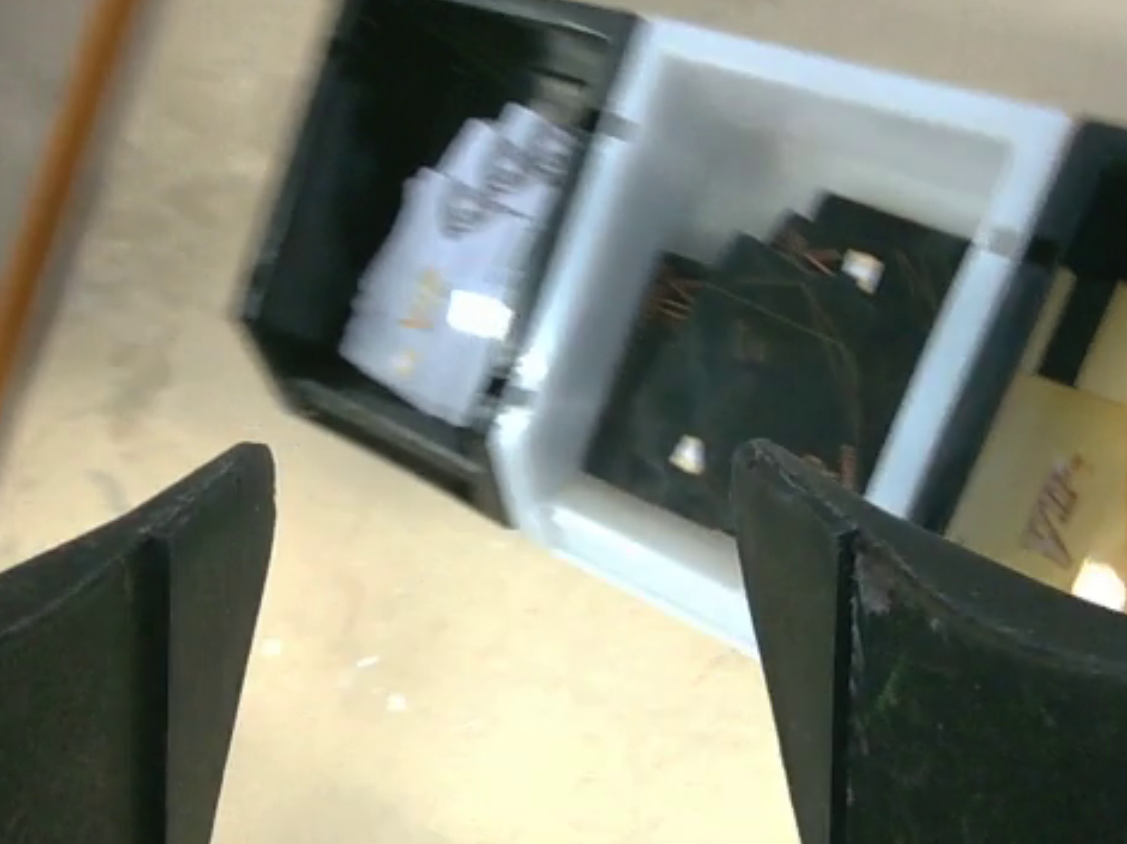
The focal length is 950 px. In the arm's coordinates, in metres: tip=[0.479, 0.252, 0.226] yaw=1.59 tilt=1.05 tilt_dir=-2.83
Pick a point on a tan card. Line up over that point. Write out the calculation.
Tan card: pixel (1070, 502)
Spot straight below the gripper: (776, 450)
Gap right in the image ≈ 0.091 m
Gap up in the image ≈ -0.016 m
Image right, in the arm's axes = (cos(yaw), sin(yaw)) = (cos(1.59), sin(1.59)) = (-0.019, 1.000)
Image up, in the arm's axes = (-sin(yaw), cos(yaw)) = (-1.000, -0.019)
Move = gap right × image right + gap up × image up = 0.091 × (-0.019, 1.000) + (-0.016) × (-1.000, -0.019) = (0.014, 0.091) m
Target = tip + move = (0.479, 0.252) + (0.014, 0.091) = (0.493, 0.343) m
Distance to move = √(0.014² + 0.091²) = 0.092 m
Lined up before the move (within 0.02 m)? 0.092 ≥ 0.02, so no
